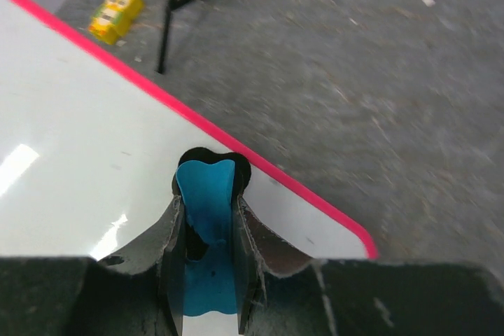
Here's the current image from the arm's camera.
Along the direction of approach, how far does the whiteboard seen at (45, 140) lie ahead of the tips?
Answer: 1.7 centimetres
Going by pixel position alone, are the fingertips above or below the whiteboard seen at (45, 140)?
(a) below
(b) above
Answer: a
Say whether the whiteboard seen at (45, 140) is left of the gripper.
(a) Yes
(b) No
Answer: a
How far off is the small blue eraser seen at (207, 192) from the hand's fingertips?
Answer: 1.7 centimetres
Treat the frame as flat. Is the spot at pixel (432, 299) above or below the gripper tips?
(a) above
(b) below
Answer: b
